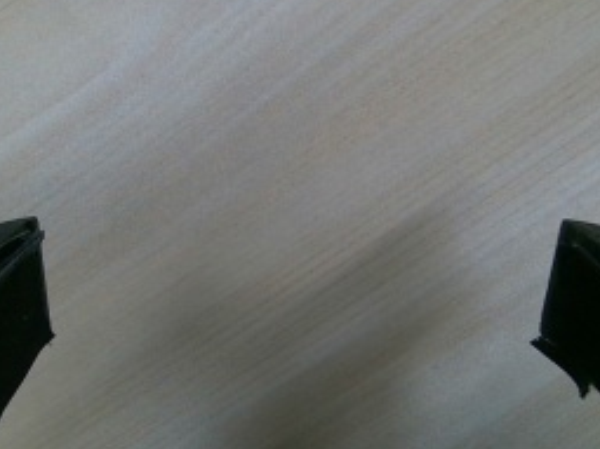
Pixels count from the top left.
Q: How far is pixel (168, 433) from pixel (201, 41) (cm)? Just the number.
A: 9.8
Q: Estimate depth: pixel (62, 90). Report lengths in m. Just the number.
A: 0.124
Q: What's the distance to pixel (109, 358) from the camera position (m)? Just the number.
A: 0.124
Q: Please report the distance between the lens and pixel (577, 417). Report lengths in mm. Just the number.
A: 125
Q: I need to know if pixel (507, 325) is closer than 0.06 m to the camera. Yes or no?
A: no
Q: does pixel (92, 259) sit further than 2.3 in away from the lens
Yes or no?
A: yes
